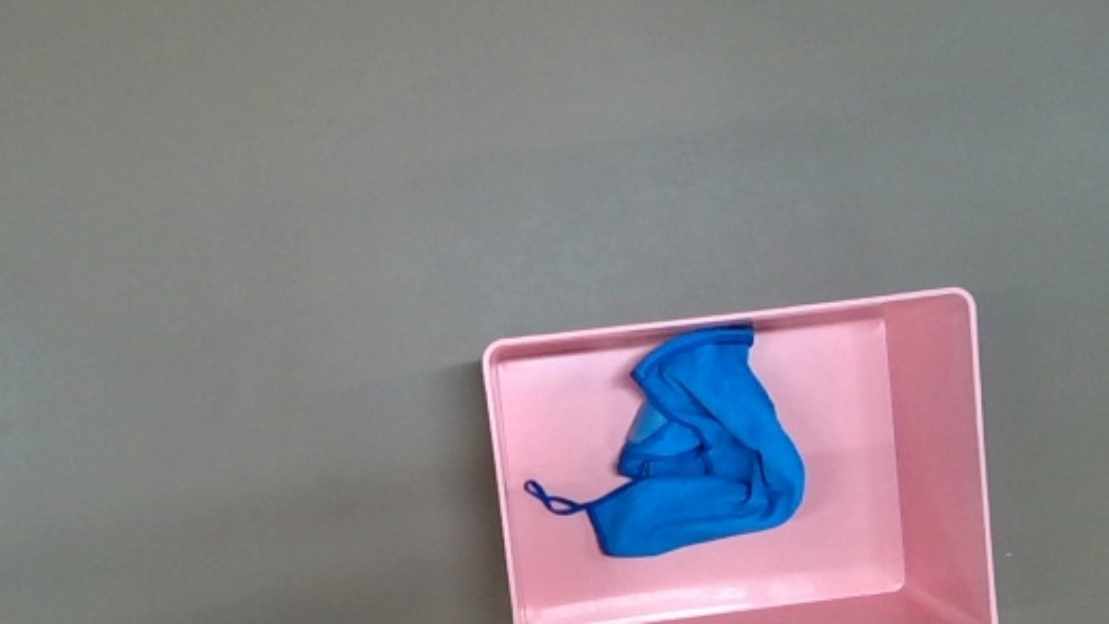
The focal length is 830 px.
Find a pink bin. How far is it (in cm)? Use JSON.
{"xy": [878, 573], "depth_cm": 64.5}
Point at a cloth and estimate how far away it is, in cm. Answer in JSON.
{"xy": [712, 463], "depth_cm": 61.1}
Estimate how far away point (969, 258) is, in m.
0.62
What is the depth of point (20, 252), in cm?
61.5
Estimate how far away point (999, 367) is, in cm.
63.1
